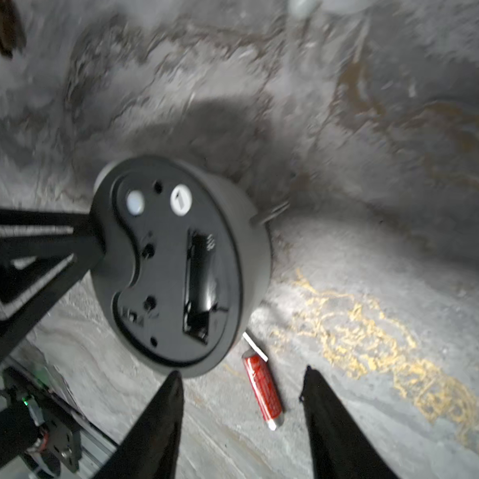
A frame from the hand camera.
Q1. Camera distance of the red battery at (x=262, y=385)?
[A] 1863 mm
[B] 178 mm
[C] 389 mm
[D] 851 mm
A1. B

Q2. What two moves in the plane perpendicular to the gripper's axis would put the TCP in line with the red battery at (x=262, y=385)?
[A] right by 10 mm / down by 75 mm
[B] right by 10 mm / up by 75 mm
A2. A

